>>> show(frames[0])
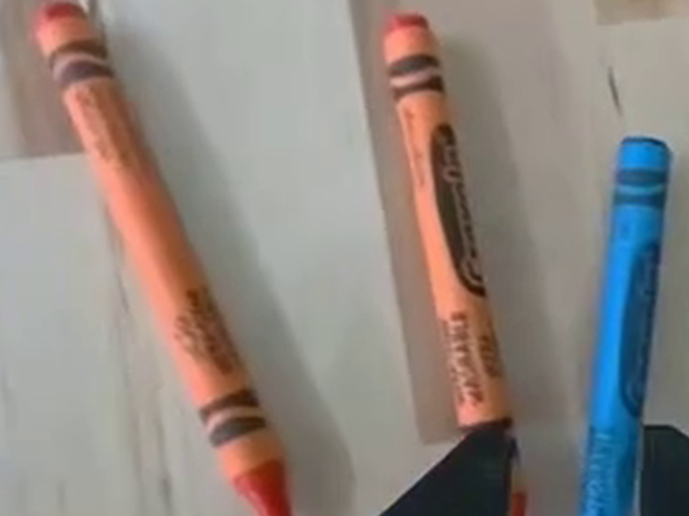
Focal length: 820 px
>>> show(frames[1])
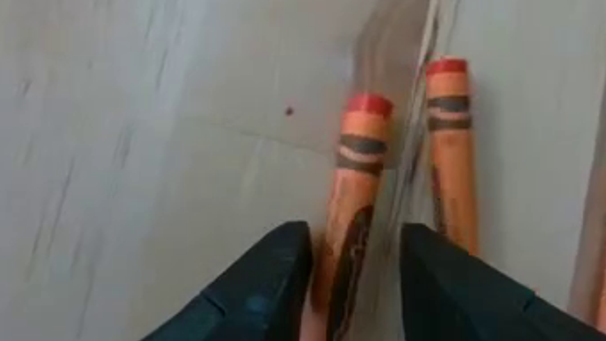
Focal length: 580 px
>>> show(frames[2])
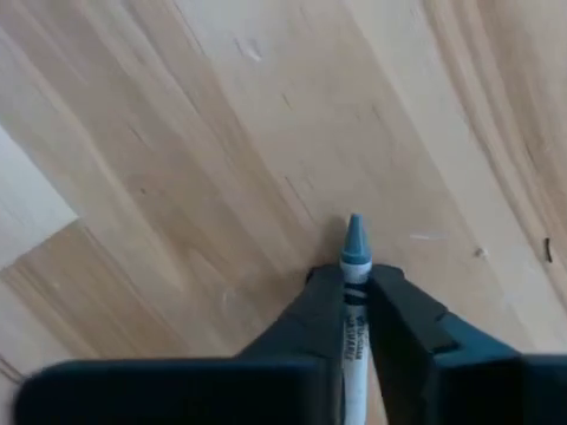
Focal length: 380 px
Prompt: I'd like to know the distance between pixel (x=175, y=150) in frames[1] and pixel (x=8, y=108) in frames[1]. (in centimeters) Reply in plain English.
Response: The Euclidean distance from pixel (x=175, y=150) in frames[1] to pixel (x=8, y=108) in frames[1] measures 3.0 centimetres.

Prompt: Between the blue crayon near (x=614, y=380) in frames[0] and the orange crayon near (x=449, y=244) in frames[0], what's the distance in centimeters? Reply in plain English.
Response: Measured point to point, the blue crayon near (x=614, y=380) in frames[0] and the orange crayon near (x=449, y=244) in frames[0] are 3.4 centimetres apart.

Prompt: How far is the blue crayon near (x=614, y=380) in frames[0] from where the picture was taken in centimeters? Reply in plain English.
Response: The blue crayon near (x=614, y=380) in frames[0] lies at roughly 12.5 centimetres from the camera.

